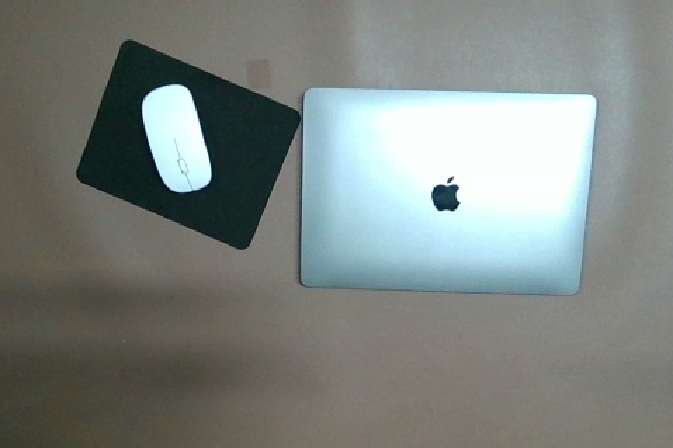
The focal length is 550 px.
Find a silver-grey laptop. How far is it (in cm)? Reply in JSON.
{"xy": [439, 191], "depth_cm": 57.6}
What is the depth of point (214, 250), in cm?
60.0
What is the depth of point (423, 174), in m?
0.57
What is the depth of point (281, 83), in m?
0.57
